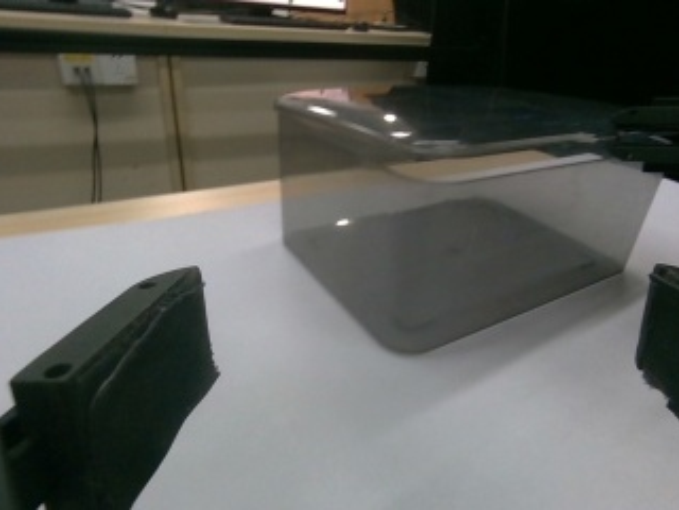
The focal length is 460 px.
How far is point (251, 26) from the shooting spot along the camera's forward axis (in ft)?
4.49

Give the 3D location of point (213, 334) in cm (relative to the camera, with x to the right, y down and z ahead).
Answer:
(-6.8, 4.3, 25.5)

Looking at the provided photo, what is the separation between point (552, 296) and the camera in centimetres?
29.1

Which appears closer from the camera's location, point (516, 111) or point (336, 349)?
point (336, 349)

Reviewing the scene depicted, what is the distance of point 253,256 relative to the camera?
329mm

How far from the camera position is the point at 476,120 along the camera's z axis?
26.1cm

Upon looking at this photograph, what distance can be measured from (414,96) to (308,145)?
0.10 meters

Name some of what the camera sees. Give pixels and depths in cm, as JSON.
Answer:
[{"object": "box", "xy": [457, 243], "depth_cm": 21.8}]

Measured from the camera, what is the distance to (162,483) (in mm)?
179

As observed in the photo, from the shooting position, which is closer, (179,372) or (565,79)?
(179,372)

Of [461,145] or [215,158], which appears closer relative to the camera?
[461,145]

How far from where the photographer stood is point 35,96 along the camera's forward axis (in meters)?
1.20

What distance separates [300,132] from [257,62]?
1313 millimetres

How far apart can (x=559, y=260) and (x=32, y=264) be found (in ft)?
1.09

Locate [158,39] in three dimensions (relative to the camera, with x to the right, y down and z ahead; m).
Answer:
(-0.368, -0.439, 0.966)

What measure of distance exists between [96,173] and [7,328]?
1230 mm

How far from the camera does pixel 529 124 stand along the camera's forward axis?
0.26 m

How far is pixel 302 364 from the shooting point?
23.7cm
